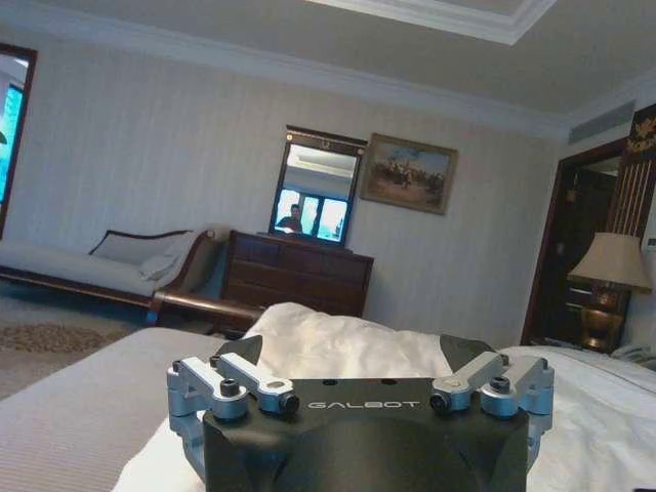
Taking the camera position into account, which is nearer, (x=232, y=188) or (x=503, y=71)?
(x=503, y=71)

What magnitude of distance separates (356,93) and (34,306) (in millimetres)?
3124

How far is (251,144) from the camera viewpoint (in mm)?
3623

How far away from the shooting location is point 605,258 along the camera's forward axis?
238.1 cm

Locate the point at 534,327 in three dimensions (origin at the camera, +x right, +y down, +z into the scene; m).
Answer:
(1.816, 0.675, 3.577)

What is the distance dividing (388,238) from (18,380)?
9.127ft

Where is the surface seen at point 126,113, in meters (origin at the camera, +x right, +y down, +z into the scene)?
(-1.815, -1.234, 3.584)

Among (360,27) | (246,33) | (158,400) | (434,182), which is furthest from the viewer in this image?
(434,182)

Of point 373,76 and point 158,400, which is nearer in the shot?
point 158,400

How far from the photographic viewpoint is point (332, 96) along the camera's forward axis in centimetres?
363.4

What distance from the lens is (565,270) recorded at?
347.5 cm

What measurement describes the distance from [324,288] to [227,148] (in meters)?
1.560

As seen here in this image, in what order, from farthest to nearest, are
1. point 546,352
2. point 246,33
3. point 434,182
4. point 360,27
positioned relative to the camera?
point 434,182, point 246,33, point 360,27, point 546,352

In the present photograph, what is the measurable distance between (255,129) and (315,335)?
2.742 metres

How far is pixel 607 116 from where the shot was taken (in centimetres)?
311.5

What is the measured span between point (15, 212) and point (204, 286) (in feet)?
6.015

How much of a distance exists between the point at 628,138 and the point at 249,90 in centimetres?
298.3

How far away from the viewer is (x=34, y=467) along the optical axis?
2.255 ft

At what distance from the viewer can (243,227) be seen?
11.934ft

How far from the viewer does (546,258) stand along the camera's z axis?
3588mm

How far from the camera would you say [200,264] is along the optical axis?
3093 millimetres

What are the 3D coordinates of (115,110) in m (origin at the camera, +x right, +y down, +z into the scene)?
(-1.914, -1.260, 3.580)

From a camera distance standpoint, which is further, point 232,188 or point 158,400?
point 232,188
